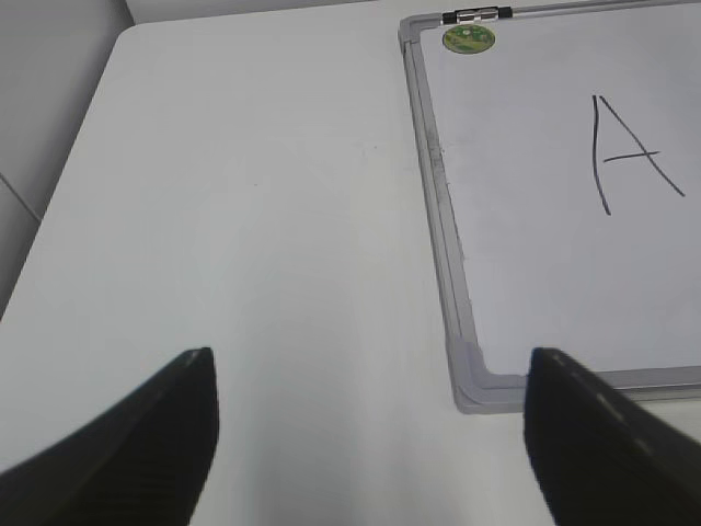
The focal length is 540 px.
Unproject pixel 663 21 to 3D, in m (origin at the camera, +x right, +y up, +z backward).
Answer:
(0.330, 0.237, -0.574)

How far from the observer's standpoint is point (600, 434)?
86mm

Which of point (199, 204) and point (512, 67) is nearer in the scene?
point (199, 204)

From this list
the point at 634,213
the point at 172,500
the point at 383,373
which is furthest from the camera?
the point at 634,213

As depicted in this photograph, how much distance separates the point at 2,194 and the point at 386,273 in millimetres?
345

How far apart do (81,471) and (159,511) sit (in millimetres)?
23

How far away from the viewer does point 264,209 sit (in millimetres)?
460

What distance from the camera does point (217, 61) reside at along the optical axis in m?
0.603

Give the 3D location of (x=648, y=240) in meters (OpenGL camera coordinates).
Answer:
(0.222, 0.003, -0.404)

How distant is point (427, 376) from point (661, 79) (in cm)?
37.9

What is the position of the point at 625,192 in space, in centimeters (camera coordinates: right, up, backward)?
(22.0, 4.2, -43.5)

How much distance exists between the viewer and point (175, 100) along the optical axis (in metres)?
0.565

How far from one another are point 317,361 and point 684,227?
29.2 centimetres

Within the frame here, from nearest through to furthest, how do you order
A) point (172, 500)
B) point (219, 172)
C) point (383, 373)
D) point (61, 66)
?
1. point (172, 500)
2. point (383, 373)
3. point (219, 172)
4. point (61, 66)

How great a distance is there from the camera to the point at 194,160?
506mm

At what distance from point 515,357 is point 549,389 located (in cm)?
26.6

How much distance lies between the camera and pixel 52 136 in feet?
1.800

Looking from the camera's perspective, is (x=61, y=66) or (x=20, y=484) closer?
(x=20, y=484)

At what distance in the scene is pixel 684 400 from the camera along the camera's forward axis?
13.22 inches

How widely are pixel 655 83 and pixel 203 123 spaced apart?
0.436 meters

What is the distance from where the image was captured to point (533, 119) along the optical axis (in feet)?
1.627

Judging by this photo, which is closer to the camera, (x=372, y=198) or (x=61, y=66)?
(x=372, y=198)

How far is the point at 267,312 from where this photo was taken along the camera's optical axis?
39.7cm
